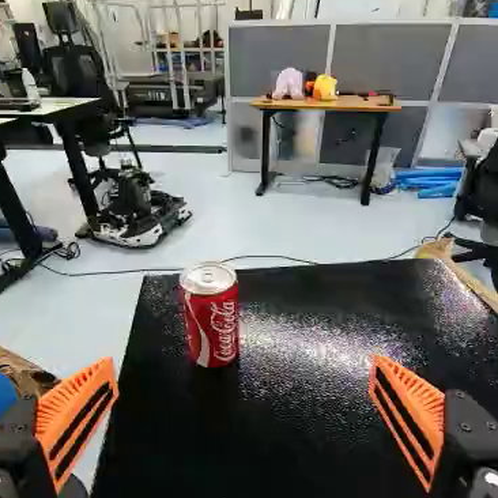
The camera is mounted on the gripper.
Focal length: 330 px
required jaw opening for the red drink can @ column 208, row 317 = 5 cm.
